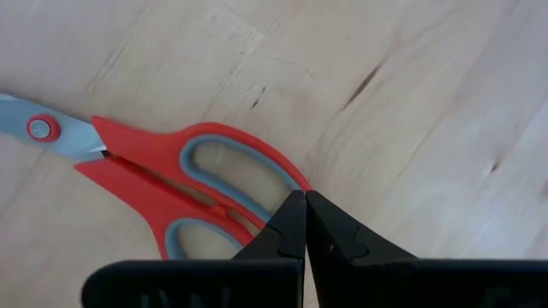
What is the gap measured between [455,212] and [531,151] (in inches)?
2.25

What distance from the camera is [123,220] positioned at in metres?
0.123

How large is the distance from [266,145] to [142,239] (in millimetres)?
71

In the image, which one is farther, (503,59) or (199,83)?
(503,59)

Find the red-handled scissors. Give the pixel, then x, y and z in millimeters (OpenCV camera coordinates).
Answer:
(163, 197), at (-48, 17, 117)

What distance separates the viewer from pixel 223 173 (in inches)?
5.03

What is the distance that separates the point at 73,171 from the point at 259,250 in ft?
0.330

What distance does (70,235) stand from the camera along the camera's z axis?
0.120 meters

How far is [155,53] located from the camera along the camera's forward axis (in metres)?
0.117

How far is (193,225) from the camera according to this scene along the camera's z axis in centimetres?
12.7

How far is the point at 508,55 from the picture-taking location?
0.146m

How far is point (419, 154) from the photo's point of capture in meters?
0.144

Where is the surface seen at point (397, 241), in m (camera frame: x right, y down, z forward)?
(0.065, 0.045, 0.147)

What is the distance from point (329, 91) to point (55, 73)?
117 millimetres

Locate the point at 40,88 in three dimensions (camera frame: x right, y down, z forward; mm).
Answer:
(-96, -28, 112)

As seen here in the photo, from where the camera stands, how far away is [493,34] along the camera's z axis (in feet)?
0.469
